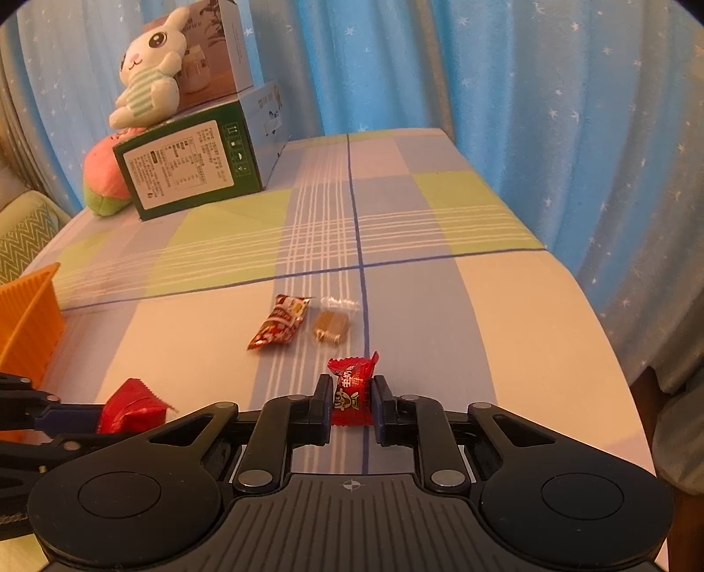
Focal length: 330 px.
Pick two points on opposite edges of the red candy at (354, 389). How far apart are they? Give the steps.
Actual size ≈ 3.1 cm
Edge pixels: (353, 357), (356, 425)
Size in the image = √((356 − 353)² + (425 − 357)²) = 68 px
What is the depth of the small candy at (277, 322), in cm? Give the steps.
Actual size ≈ 2.1 cm
Edge pixels: (268, 317), (294, 332)
Size in the image = √((294 − 268)² + (332 − 317)²) = 30 px
Depth = focal length × actual size ÷ size in the image = 330 × 2.1 ÷ 30 = 23.1 cm
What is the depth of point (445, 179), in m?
0.361
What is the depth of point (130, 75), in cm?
29.6
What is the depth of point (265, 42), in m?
0.449
